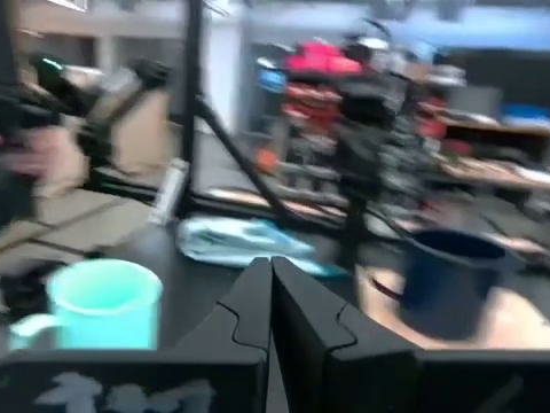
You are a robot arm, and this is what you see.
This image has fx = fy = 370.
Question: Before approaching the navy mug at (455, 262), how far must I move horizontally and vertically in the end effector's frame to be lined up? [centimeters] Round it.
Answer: right: 19 cm, down: 10 cm

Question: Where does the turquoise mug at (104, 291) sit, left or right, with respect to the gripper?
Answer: left

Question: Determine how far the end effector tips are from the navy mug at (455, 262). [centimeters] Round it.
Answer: 29 cm

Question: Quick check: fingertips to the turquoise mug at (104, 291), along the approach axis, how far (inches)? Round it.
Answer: 8 in

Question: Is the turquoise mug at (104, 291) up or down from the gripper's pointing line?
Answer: down

